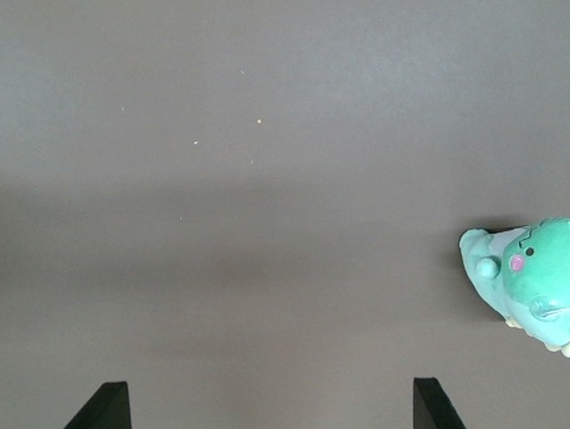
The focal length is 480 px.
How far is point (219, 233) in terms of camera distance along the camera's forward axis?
611mm

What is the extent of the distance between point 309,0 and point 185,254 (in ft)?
1.123

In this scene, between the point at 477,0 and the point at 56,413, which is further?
the point at 56,413

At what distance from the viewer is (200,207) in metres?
0.607

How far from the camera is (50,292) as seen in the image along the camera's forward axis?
2.113 ft

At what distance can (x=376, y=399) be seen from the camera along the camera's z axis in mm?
637

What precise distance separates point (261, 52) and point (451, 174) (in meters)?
0.270

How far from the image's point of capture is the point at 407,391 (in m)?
0.631

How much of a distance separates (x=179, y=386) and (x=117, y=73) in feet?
1.349

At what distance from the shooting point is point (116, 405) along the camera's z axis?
0.141 metres

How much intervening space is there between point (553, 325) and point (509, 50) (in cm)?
31.2

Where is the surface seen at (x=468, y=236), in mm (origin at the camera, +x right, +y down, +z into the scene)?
(220, 27, 567)

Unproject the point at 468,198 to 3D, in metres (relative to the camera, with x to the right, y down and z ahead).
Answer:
(0.225, -0.020, 0.578)

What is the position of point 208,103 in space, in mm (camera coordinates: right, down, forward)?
(-92, -133, 583)

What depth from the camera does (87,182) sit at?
2.010 ft

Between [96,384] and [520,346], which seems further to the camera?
[96,384]

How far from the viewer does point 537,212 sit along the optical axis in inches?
22.63

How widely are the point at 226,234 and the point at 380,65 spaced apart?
0.278 metres

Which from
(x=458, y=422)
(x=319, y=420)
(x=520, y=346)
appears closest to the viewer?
(x=458, y=422)

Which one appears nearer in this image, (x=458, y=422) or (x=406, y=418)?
(x=458, y=422)

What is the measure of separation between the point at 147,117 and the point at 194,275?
0.675 feet

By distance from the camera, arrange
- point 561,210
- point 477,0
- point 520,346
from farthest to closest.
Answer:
point 520,346 → point 561,210 → point 477,0

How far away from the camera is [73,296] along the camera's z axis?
0.642m
